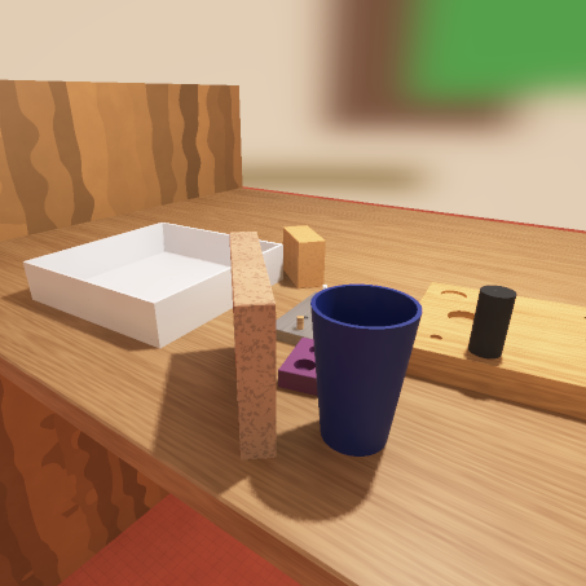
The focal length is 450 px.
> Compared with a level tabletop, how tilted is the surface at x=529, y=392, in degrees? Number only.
90
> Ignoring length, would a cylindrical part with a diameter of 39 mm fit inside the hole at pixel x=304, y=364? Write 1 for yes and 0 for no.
0
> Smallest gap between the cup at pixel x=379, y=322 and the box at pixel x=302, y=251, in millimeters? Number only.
255
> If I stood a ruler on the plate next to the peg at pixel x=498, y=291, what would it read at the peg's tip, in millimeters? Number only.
56
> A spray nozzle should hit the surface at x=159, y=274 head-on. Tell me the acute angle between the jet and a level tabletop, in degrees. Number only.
90
